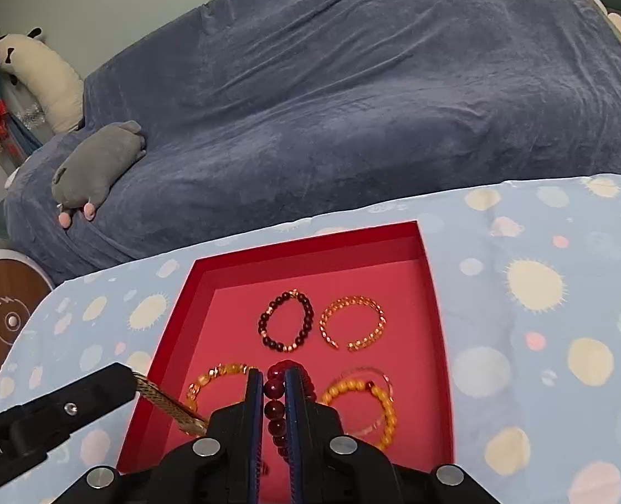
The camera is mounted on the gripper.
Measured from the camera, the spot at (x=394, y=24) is 94.5 centimeters away.
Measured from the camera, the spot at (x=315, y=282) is 35.8 centimeters away.
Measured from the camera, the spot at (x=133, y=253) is 95.7 centimeters away.
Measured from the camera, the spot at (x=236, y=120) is 110.4 centimeters away.
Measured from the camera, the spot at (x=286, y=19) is 102.8 centimeters away.
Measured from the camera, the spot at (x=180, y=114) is 121.6 centimeters away.
